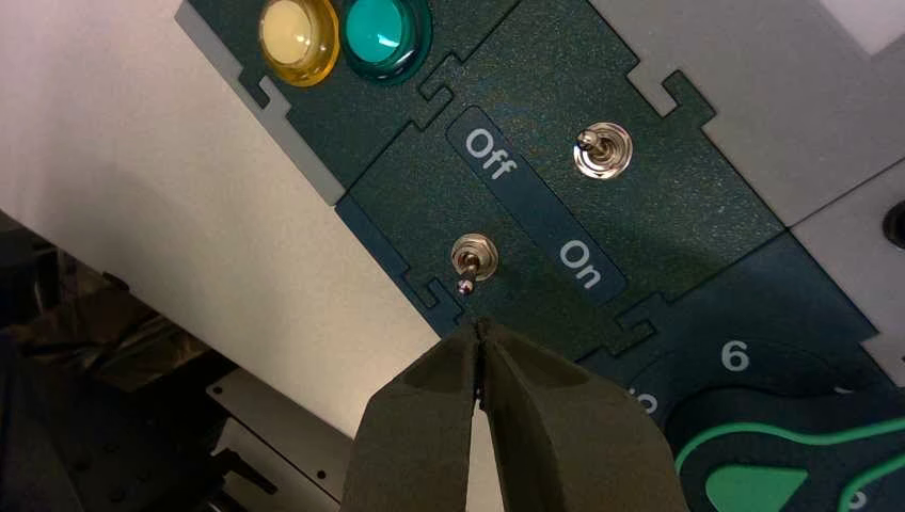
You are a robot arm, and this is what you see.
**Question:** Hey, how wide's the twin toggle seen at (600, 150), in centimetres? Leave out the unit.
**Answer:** 1.8

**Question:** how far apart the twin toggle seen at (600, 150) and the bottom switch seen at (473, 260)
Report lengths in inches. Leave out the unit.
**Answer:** 2.2

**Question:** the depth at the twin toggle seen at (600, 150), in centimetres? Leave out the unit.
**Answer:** 14.0

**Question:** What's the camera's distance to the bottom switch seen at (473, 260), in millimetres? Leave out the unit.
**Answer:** 163

